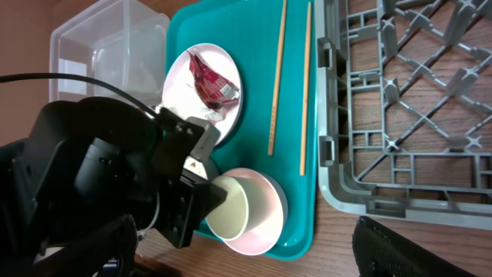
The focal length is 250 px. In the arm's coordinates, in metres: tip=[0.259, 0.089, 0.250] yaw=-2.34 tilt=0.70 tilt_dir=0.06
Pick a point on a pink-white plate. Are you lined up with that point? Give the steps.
Pink-white plate: at (258, 239)
Going straight down, the gripper lands at: (338, 177)
Error right in the image ≈ -0.118 m
Error up in the image ≈ -0.103 m
Image right, in the arm's axes = (cos(yaw), sin(yaw)) = (cos(-2.34), sin(-2.34)) = (-0.696, -0.718)
Image up, in the arm's axes = (-sin(yaw), cos(yaw)) = (0.718, -0.696)
Move = error right · image right + error up · image up = -0.118 · (-0.696, -0.718) + (-0.103) · (0.718, -0.696) = (0.008, 0.156) m
Target = tip + move = (0.259, 0.089) + (0.008, 0.156) = (0.267, 0.245) m
Length of the move = √(0.008² + 0.156²) = 0.156 m
Lined up (within 0.02 m)? 0.156 ≥ 0.02, so no
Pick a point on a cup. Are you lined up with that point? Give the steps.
Cup: at (240, 214)
Going straight down, the gripper lands at: (338, 177)
Error right in the image ≈ -0.111 m
Error up in the image ≈ -0.052 m
Image right, in the arm's axes = (cos(yaw), sin(yaw)) = (cos(-2.34), sin(-2.34)) = (-0.696, -0.718)
Image up, in the arm's axes = (-sin(yaw), cos(yaw)) = (0.718, -0.696)
Move = error right · image right + error up · image up = -0.111 · (-0.696, -0.718) + (-0.052) · (0.718, -0.696) = (0.040, 0.116) m
Target = tip + move = (0.259, 0.089) + (0.040, 0.116) = (0.299, 0.205) m
Length of the move = √(0.040² + 0.116²) = 0.123 m
Lined up (within 0.02 m)? 0.123 ≥ 0.02, so no
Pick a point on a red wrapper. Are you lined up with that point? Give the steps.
Red wrapper: at (217, 91)
Going straight down, the gripper lands at: (338, 177)
Error right in the image ≈ -0.207 m
Error up in the image ≈ 0.119 m
Image right, in the arm's axes = (cos(yaw), sin(yaw)) = (cos(-2.34), sin(-2.34)) = (-0.696, -0.718)
Image up, in the arm's axes = (-sin(yaw), cos(yaw)) = (0.718, -0.696)
Move = error right · image right + error up · image up = -0.207 · (-0.696, -0.718) + 0.119 · (0.718, -0.696) = (0.230, 0.066) m
Target = tip + move = (0.259, 0.089) + (0.230, 0.066) = (0.489, 0.155) m
Length of the move = √(0.230² + 0.066²) = 0.239 m
Lined up (within 0.02 m)? 0.239 ≥ 0.02, so no
